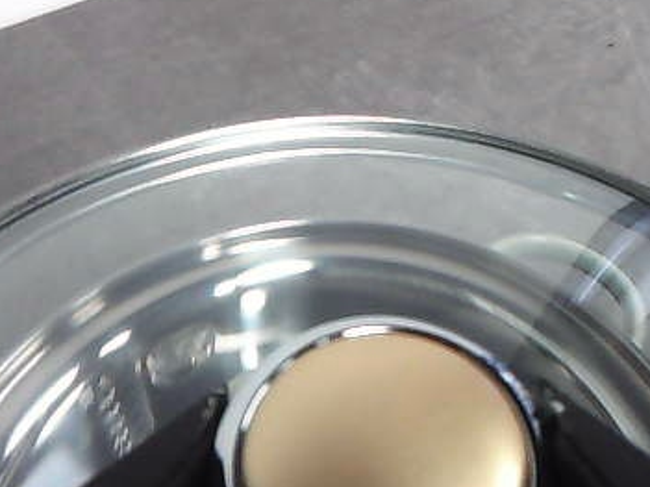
Subtracting the depth of the point at [454, 389] from that of the point at [50, 174] gives 439 mm.
Between the point at [345, 252] and the point at [319, 65], the lens is nearest to the point at [345, 252].
The segment joining the point at [597, 399] and the point at [454, 389] has a length of 92 mm.
The Euclidean distance from the point at [345, 252] to the point at [117, 132] measures 400 mm.
Checking the point at [597, 399] against the point at [117, 132], the one with less depth is the point at [597, 399].
The range from the camera to the point at [308, 65] is 622 mm.
